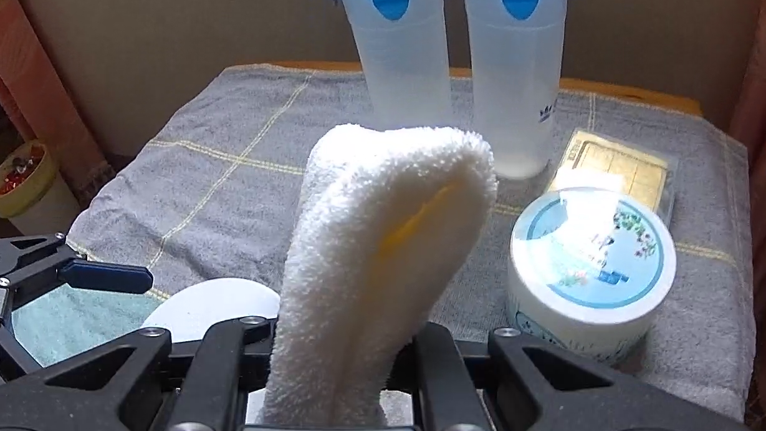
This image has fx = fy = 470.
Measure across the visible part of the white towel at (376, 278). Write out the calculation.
Real span ≈ 2.9 cm
Edge pixels: (287, 260), (441, 292)
Span in pixels = √((441 − 287)² + (292 − 260)²) = 157 px
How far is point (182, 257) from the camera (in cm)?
36.9
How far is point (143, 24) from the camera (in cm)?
93.9
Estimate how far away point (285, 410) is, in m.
0.081
